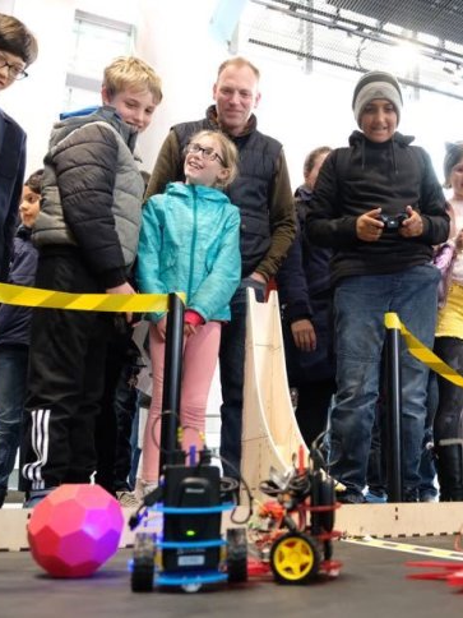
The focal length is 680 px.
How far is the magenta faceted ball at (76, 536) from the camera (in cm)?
120.1
